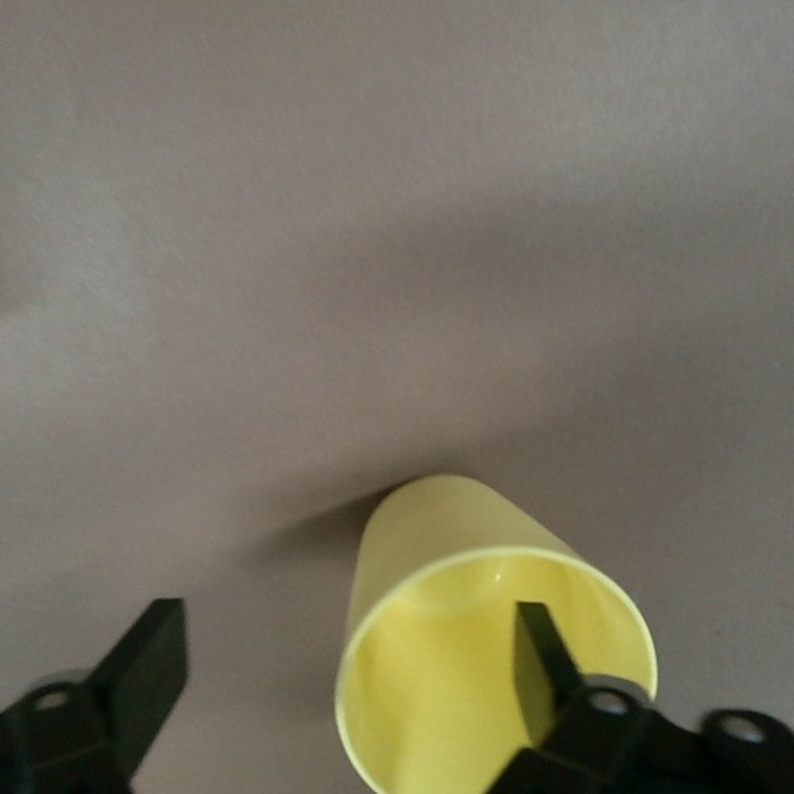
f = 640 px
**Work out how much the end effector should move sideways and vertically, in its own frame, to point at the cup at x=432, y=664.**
2.5 centimetres to the right and 2.8 centimetres down

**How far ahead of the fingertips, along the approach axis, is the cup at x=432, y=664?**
approximately 4.6 centimetres

